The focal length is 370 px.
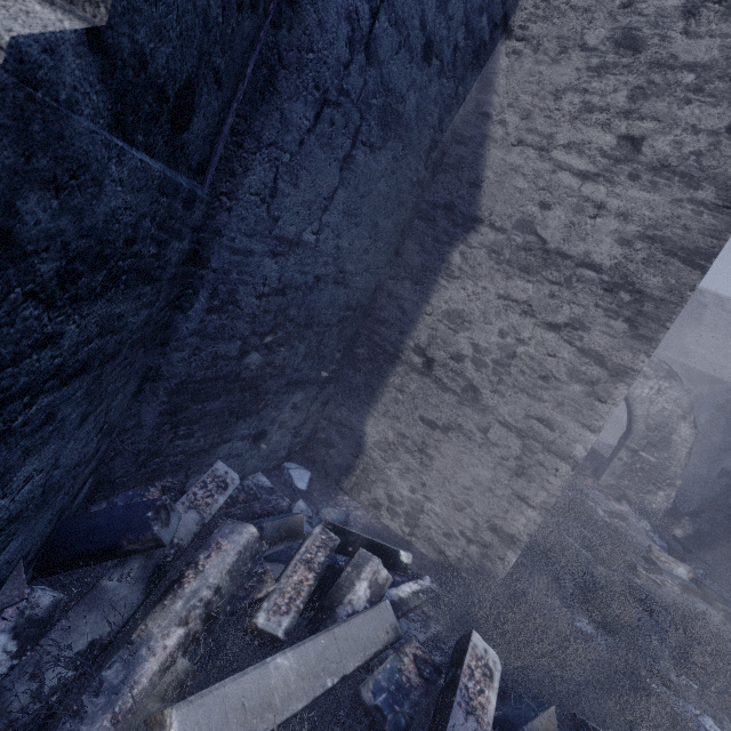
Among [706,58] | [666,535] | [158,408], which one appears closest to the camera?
[158,408]

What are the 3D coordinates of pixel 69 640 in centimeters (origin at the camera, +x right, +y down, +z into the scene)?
(-123, 114, 152)

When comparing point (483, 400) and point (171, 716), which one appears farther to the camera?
point (483, 400)

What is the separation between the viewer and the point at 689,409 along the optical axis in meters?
9.66

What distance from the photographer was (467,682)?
1.93 m

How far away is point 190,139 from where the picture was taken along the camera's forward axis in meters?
1.39

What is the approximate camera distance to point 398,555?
126 inches

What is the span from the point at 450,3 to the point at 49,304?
3353 mm

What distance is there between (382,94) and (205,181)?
4.94ft

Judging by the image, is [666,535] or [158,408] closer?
[158,408]

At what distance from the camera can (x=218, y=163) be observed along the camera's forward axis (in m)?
1.78

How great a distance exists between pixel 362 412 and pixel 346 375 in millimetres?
468

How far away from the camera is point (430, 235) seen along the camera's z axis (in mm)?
3812

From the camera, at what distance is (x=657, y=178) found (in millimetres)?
3059

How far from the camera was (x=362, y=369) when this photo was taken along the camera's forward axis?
4.12 m

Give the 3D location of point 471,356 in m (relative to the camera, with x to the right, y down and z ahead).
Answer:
(1.06, -0.09, 3.66)

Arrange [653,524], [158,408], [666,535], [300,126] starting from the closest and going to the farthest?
[300,126], [158,408], [666,535], [653,524]

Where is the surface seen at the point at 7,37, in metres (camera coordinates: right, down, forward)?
(-0.50, -0.46, 0.51)

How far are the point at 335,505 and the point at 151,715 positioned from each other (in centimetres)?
257

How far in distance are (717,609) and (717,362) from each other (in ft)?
84.4

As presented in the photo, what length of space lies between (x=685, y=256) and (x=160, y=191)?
3.76m

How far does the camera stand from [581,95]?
3266 millimetres

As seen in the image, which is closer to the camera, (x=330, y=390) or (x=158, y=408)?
(x=158, y=408)
